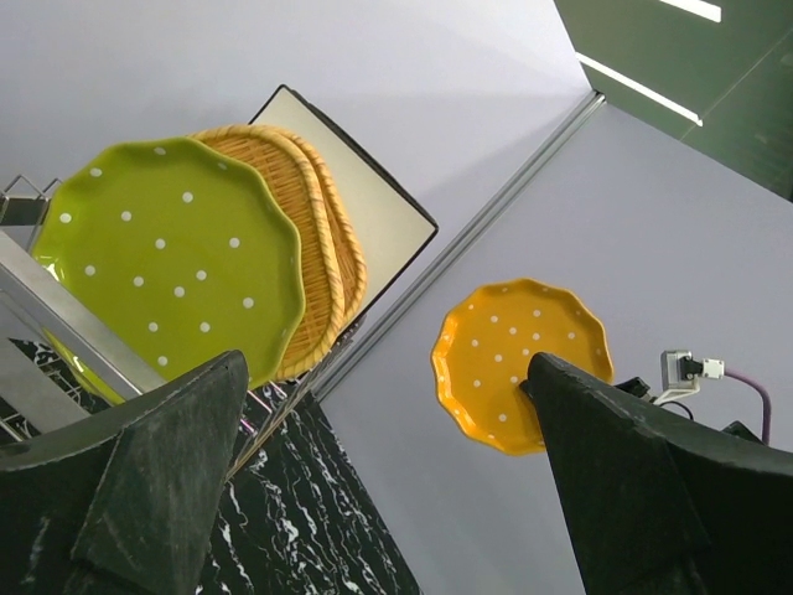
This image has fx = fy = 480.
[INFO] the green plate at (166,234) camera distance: 343 mm
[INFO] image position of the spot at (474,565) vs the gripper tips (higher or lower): Lower
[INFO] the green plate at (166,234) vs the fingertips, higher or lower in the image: Higher
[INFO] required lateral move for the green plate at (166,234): Left
